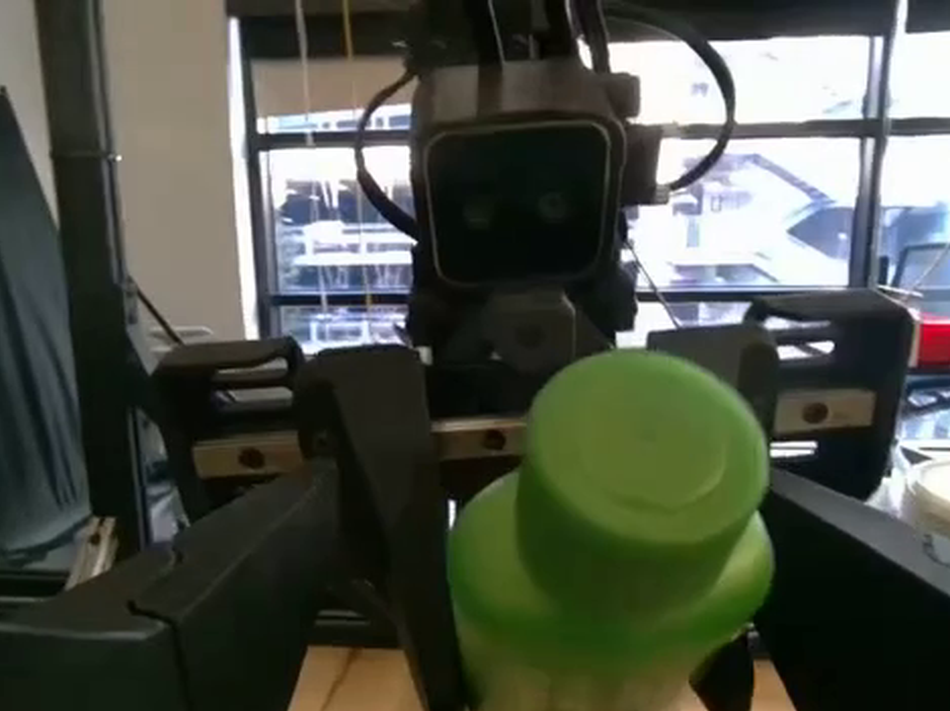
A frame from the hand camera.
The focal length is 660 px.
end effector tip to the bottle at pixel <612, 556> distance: 0.050 m
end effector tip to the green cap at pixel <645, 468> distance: 0.051 m
